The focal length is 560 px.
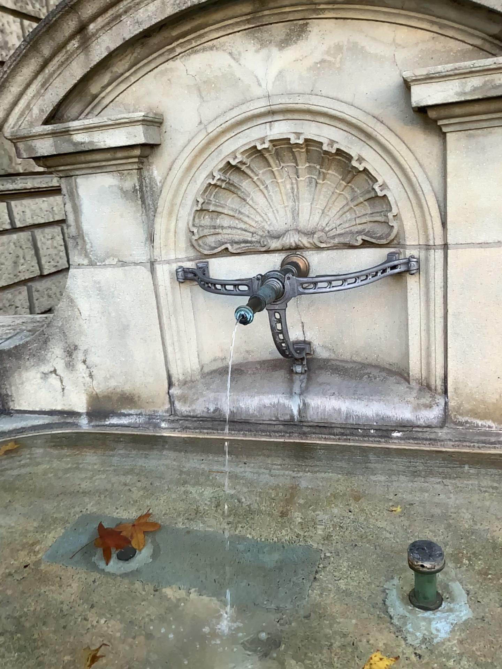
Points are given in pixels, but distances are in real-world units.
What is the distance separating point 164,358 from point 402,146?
1.02 metres

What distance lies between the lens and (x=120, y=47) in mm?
1590

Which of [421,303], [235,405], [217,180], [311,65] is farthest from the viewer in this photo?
[235,405]

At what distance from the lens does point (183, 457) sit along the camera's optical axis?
2002mm

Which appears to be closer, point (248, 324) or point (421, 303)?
point (421, 303)

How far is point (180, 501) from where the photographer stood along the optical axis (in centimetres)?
194

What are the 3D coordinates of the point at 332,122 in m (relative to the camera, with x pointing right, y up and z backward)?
(0.23, 0.57, -1.56)

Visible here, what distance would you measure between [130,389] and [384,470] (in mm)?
914

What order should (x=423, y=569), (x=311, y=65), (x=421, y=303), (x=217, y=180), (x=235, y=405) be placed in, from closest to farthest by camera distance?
1. (x=423, y=569)
2. (x=311, y=65)
3. (x=421, y=303)
4. (x=217, y=180)
5. (x=235, y=405)

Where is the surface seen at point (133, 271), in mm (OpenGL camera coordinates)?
(-389, 185, -1854)

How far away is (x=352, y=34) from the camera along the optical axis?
1.48 m

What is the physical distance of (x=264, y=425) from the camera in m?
1.88

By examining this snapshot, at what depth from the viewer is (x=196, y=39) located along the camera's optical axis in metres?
1.59

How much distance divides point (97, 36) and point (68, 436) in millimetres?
1386

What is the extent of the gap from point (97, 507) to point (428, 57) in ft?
5.95

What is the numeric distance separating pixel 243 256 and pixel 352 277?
44cm

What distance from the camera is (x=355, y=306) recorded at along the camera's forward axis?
179 centimetres

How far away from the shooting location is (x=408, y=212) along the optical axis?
1.57m

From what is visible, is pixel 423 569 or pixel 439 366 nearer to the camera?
pixel 423 569

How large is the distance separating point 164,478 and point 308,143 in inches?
49.3

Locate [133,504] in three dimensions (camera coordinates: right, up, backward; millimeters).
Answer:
(-425, -647, -2025)

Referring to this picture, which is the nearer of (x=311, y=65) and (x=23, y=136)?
(x=311, y=65)

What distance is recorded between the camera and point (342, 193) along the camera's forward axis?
5.55 ft
